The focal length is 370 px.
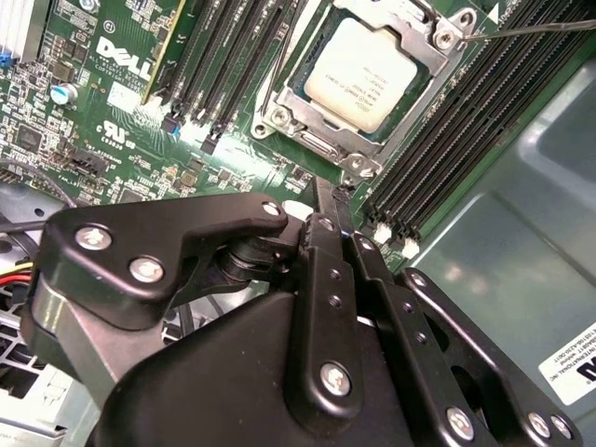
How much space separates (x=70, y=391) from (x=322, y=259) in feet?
0.487

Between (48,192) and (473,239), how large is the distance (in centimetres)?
23.6

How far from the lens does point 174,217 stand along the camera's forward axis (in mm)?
86

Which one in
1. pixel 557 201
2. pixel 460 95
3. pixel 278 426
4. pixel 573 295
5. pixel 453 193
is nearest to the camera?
pixel 278 426

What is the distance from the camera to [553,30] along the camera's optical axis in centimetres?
12.5

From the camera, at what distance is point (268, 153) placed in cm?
19.8

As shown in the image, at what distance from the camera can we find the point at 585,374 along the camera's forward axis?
120 millimetres

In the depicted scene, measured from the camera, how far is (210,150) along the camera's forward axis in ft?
0.642

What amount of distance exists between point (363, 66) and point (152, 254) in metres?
0.138

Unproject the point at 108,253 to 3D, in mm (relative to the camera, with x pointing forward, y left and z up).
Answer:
(67, 34, -6)

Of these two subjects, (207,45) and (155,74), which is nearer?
(155,74)

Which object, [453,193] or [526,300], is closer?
[526,300]

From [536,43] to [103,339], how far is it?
209mm

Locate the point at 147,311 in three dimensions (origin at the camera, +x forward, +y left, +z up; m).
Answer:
(0.066, 0.027, -0.016)

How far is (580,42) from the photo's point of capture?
0.562ft

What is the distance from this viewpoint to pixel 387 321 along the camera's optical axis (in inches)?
3.52

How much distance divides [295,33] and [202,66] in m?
0.046

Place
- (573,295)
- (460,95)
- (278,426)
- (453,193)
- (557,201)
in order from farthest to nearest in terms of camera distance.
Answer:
(453,193)
(460,95)
(557,201)
(573,295)
(278,426)

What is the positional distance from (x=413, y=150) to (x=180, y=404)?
17.6 centimetres

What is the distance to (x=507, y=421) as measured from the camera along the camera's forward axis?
8.2cm

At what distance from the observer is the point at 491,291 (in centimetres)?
16.8

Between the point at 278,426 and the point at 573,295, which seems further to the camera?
the point at 573,295

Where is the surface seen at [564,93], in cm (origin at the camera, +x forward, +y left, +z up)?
(18.4, -13.5, 6.5)
